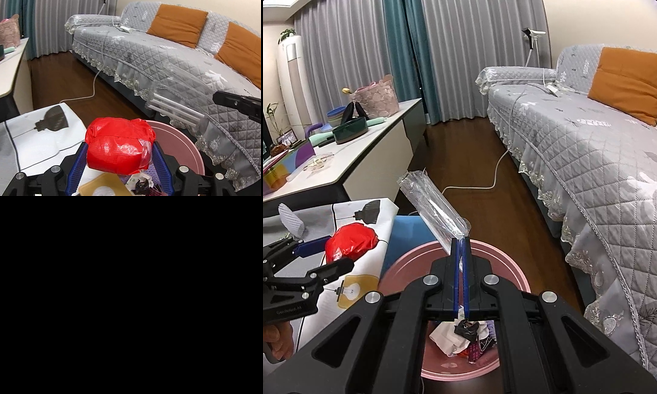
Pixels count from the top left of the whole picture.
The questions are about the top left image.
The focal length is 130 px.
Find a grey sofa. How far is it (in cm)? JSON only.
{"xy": [162, 58], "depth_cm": 49.1}
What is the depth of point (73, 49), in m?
1.341
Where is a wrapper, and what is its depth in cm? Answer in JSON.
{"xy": [175, 104], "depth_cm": 50.6}
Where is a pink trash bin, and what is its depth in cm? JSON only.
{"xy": [185, 142], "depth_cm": 30.6}
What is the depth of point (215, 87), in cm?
34.6
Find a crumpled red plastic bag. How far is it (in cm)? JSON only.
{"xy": [118, 145], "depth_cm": 11.0}
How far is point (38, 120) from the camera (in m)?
0.210
